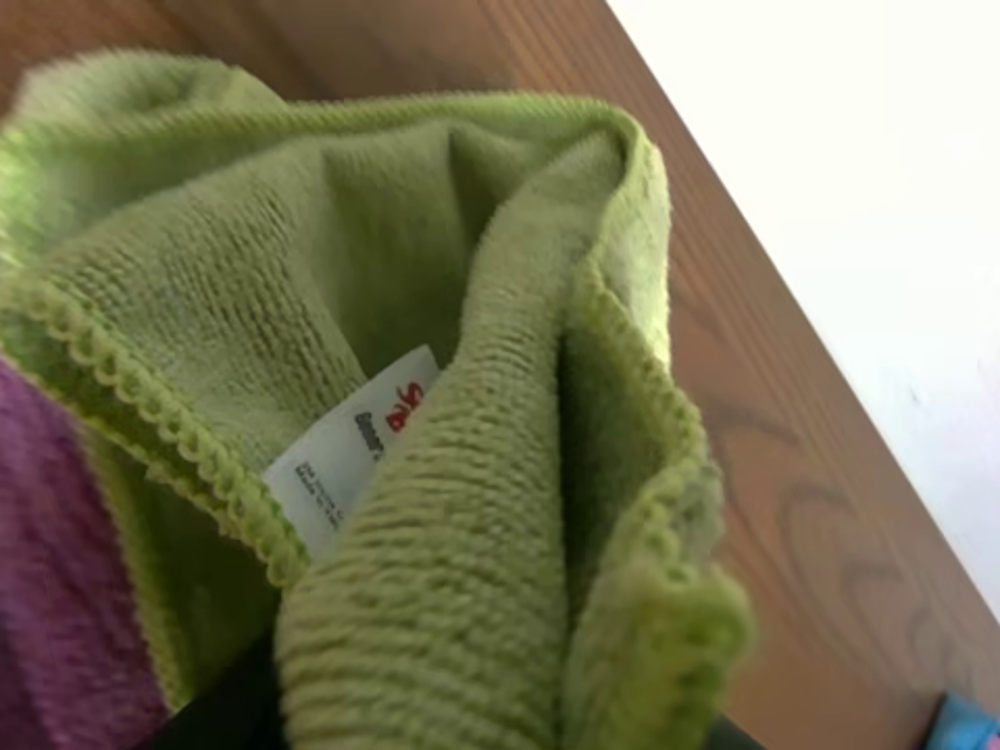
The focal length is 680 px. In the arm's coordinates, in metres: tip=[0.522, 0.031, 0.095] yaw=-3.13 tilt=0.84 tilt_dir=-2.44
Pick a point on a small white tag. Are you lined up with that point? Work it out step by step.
Small white tag: at (315, 478)
Going straight down, the gripper lands at: (186, 515)
Gap right in the picture ≈ -0.014 m, ignoring height (the point only appears right of the landing spot because of the viewpoint)
Gap up in the picture ≈ 0.019 m
Picture right, in the arm's axes = (cos(yaw), sin(yaw)) = (cos(-3.13), sin(-3.13)) = (-1.000, -0.012)
Picture up, in the arm's axes = (-sin(yaw), cos(yaw)) = (0.012, -1.000)
Move = gap right * picture right + gap up * picture up = -0.014 * (-1.000, -0.012) + 0.019 * (0.012, -1.000) = (0.014, -0.019) m
New position = tip + move = (0.522, 0.031) + (0.014, -0.019) = (0.536, 0.012) m
Distance to move = sqrt(0.014^2 + (-0.019)^2) = 0.024 m
Lined up (within 0.02 m)? 0.024 >= 0.02, so no
